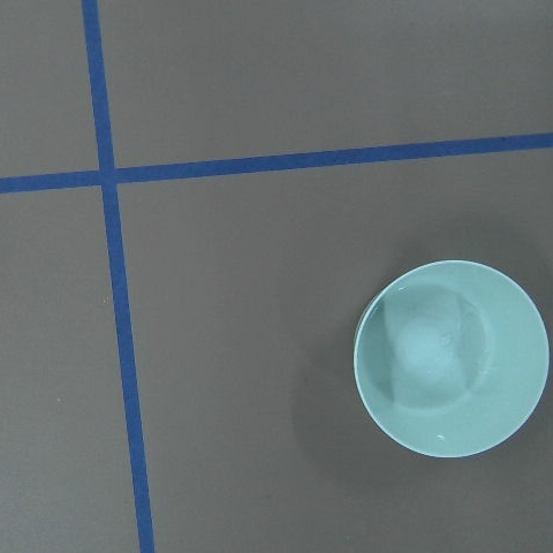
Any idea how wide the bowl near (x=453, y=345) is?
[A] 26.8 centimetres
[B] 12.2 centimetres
B

